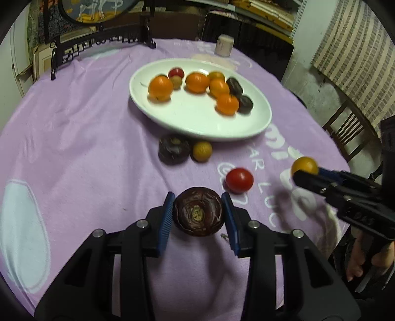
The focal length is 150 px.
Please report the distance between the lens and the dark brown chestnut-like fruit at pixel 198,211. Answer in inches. Roughly 4.1 inches.
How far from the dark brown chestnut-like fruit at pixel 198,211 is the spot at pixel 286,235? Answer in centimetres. Looks like 6.3 centimetres.
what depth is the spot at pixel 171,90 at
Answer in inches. 8.8 inches from the camera.
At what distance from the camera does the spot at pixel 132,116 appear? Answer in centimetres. Around 20.8 centimetres.
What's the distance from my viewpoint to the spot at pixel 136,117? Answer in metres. About 0.207 metres.
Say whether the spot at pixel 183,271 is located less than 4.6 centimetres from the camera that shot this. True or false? False
